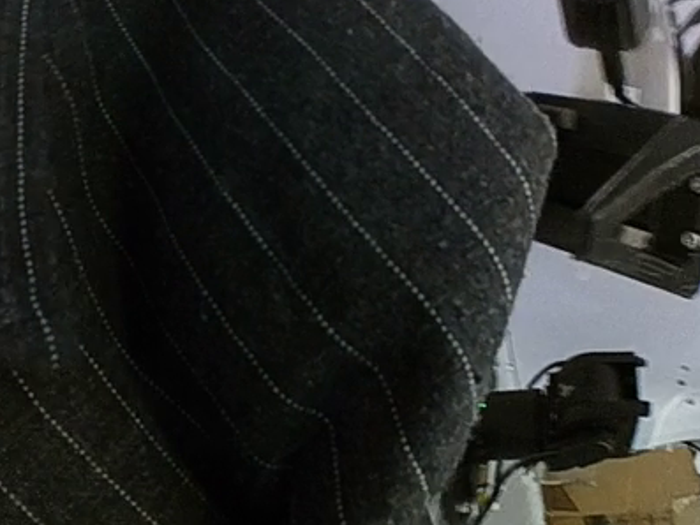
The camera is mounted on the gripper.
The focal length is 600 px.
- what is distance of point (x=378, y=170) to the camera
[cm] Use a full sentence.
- Point (x=378, y=170) has a depth from the camera of 9.6 cm.
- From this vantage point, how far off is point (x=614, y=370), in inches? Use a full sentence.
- The distance from the camera to point (x=614, y=370) is 18.0 in.
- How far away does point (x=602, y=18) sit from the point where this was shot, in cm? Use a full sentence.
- From the viewpoint of this photo, point (x=602, y=18) is 21.7 cm away.
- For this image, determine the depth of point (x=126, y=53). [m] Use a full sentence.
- The z-distance from the camera to point (x=126, y=53) is 0.120 m.
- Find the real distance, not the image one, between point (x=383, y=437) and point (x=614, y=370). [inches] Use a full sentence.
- The real-world distance between point (x=383, y=437) and point (x=614, y=370) is approximately 17.1 in.
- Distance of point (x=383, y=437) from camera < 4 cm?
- No.
